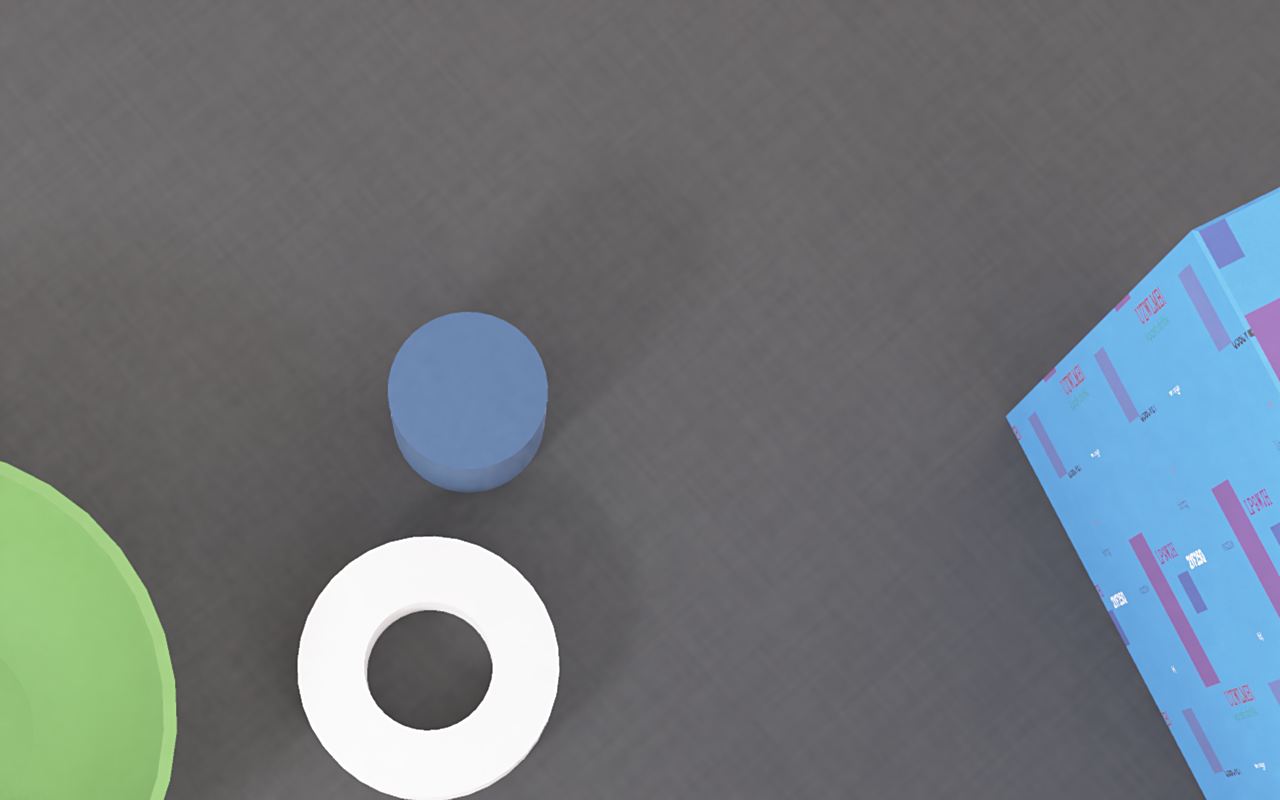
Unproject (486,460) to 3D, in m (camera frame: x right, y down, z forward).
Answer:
(-0.037, 0.015, 0.717)

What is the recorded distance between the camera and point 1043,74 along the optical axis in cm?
78.2

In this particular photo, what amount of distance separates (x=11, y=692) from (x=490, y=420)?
0.14 m

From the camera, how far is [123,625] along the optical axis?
71.6cm

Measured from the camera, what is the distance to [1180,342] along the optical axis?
600 mm

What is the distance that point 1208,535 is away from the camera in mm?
643

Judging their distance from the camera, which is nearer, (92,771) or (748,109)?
(92,771)

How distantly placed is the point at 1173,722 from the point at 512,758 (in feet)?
0.55

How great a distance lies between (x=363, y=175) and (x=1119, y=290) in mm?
200

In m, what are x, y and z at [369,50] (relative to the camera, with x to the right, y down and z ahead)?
(-0.071, -0.092, 0.774)

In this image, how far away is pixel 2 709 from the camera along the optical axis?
2.411 feet

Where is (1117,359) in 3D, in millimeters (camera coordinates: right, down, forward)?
(105, -9, 647)

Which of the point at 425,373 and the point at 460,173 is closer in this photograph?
the point at 425,373

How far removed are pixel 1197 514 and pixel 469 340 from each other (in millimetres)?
186

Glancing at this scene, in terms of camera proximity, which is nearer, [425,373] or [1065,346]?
[425,373]

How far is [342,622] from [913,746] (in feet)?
0.49

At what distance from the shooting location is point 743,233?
2.528ft

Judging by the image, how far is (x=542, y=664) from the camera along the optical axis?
0.73 metres

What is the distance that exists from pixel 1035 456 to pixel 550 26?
6.70 inches

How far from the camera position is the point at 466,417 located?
2.358 feet

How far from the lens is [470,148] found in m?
0.77
